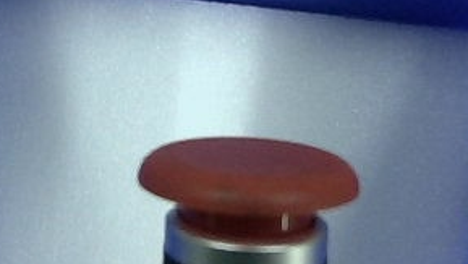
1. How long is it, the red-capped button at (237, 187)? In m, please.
approx. 0.040m
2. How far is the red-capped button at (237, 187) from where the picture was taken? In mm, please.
approx. 134mm
